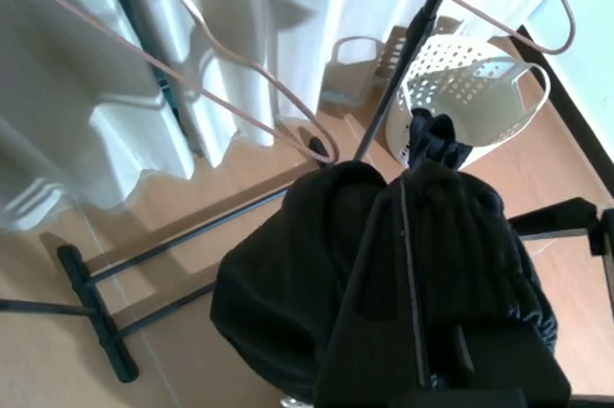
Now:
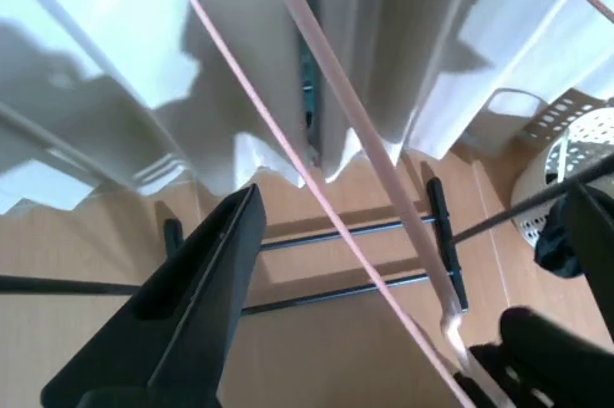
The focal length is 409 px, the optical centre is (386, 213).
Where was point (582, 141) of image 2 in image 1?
[427, 72]
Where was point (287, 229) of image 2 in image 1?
[188, 222]
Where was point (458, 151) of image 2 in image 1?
[327, 109]
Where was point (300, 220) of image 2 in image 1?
[199, 210]
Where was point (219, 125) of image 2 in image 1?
[81, 127]
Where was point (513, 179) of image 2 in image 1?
[383, 122]
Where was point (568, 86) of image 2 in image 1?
[392, 23]
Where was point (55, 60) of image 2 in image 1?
out of view
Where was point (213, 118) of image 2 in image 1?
[72, 121]
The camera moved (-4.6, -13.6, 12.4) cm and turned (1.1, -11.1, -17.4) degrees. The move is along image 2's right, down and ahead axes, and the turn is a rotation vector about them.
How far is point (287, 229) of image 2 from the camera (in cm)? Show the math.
Same point in image 1: (188, 222)
Lens distortion: small
Corrected for the turn = (188, 222) rotated by (-1.1, 11.1, 17.4) degrees = (282, 185)
Shift in y = 185 − 229 = -44 px
Pixels from centre = 185 − 213 = -28 px
Depth = (focal length × move down − pixels from centre × move ahead) ÷ shift = (409 × (-13.6) − (-28) × 12.4) ÷ (-44) = (-5562.4 − (-347.2)) ÷ (-44) = -5215.2 ÷ (-44) = 118.5 cm
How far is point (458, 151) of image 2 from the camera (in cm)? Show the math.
Same point in image 1: (327, 109)
Lens distortion: small
Corrected for the turn = (327, 109) rotated by (-1.1, 11.1, 17.4) degrees = (438, 117)
Shift in y = 117 − 151 = -34 px
Pixels from centre = 117 − 213 = -96 px
Depth = (focal length × move down − pixels from centre × move ahead) ÷ shift = (409 × (-13.6) − (-96) × 12.4) ÷ (-34) = (-5562.4 − (-1190.4)) ÷ (-34) = -4372 ÷ (-34) = 128.6 cm
